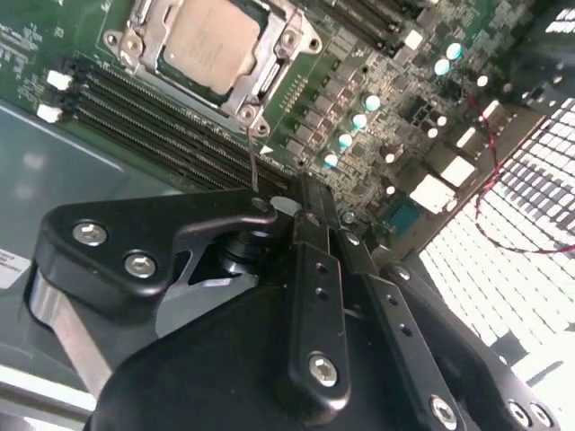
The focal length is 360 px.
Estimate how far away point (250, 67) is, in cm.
19.7
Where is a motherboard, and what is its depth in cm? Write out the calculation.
Position in the image: (342, 90)
Edges: (39, 116), (468, 116)
Apparent size = 468 - 39 = 429 px
True size ≈ 24.8 cm
Distance from the camera = focal length * true size / apparent size = 360 * 24.8 / 429 = 20.8 cm
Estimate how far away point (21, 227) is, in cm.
15.0
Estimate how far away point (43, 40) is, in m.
0.195
